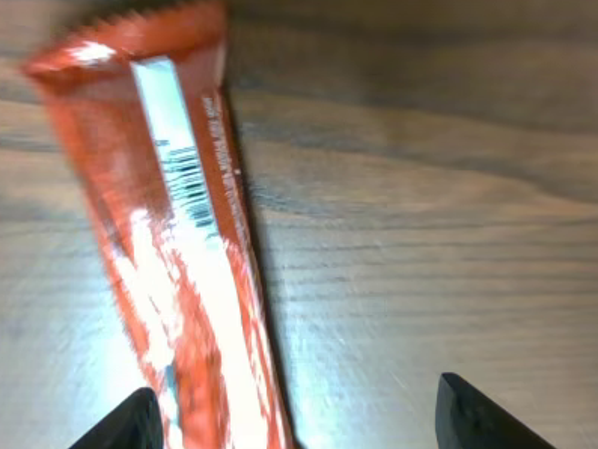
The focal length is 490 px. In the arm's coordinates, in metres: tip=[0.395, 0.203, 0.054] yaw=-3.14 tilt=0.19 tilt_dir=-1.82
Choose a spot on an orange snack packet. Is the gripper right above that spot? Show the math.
Orange snack packet: pixel (128, 77)
Where the gripper would land: (277, 308)
Offset right in the picture ≈ -0.037 m
Offset up in the picture ≈ 0.068 m
Picture right, in the arm's axes = (cos(yaw), sin(yaw)) = (cos(-3.14), sin(-3.14)) = (-1.000, -0.002)
Picture up, in the arm's axes = (-sin(yaw), cos(yaw)) = (0.002, -1.000)
Move = offset right · picture right + offset up · picture up = -0.037 · (-1.000, -0.002) + 0.068 · (0.002, -1.000) = (0.037, -0.068) m
New position = tip + move = (0.395, 0.203) + (0.037, -0.068) = (0.432, 0.135) m
Length of the move = √(0.037² + (-0.068)²) = 0.077 m
Lined up (within 0.02 m)? 0.077 ≥ 0.02, so no
